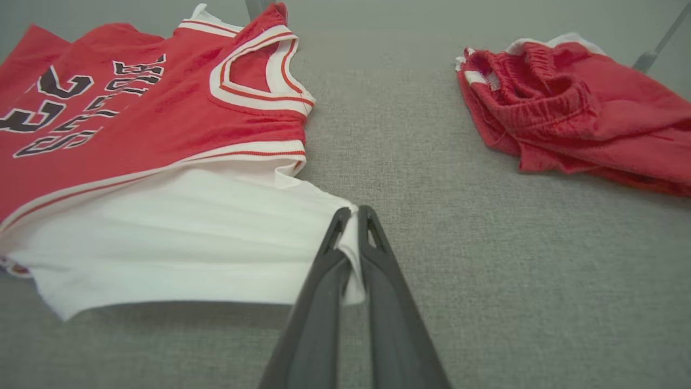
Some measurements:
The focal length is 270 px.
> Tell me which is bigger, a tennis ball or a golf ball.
a tennis ball
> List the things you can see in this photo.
red and white jersey, crumpled red garment, gripper, grey surface
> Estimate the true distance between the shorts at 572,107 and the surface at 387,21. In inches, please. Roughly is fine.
Roughly 24 in.
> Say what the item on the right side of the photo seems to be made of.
soft fabric
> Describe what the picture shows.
A dark gripper pinches the white part of a red and white sports jersey lying on a grey surface, with a crumpled red garment to the right.
